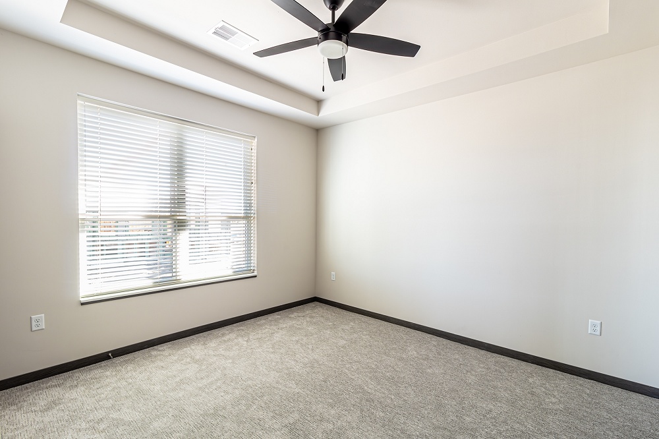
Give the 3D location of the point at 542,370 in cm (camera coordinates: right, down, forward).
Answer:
(182, 129, 273)

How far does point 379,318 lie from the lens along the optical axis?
402cm

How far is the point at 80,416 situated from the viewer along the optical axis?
2.00 meters

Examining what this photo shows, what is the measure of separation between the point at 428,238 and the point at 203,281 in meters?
2.55

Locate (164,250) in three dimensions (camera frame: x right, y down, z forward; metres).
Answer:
(-1.67, 0.32, 3.22)

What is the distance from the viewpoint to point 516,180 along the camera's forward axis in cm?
298

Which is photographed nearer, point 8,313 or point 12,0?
point 12,0

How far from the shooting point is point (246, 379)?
8.17 ft

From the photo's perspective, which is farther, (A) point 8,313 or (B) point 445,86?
(B) point 445,86

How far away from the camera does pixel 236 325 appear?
3713mm

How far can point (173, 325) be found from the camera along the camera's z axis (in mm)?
3238

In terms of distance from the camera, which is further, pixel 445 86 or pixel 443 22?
pixel 445 86

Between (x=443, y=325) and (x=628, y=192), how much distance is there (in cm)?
199

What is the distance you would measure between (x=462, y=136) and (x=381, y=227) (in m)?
1.40

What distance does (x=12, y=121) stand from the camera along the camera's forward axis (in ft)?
7.65

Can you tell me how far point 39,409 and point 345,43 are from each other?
311 centimetres

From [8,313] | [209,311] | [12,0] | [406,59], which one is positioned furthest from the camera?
[209,311]

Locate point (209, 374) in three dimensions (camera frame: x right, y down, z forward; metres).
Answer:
(-0.96, 1.25, 2.55)

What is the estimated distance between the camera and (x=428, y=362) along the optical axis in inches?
111

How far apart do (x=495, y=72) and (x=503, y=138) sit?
63 cm

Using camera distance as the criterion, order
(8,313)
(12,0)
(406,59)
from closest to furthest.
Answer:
(12,0) → (8,313) → (406,59)

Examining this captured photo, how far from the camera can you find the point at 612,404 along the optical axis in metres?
2.22

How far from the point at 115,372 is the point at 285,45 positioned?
9.31 ft
